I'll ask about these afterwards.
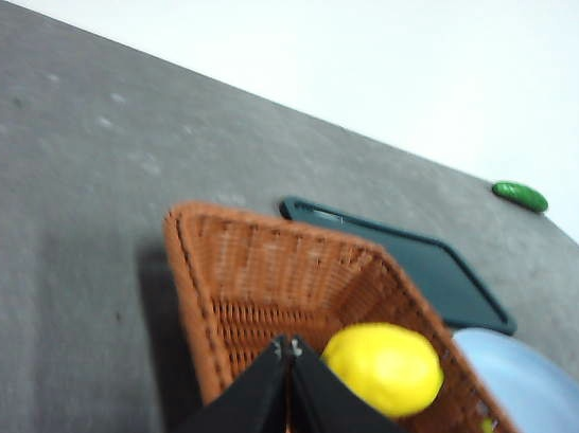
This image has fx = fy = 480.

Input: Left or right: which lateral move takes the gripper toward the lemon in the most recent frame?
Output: right
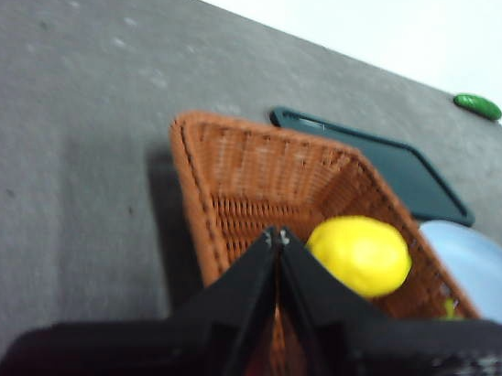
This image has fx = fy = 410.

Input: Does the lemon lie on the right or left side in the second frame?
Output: right
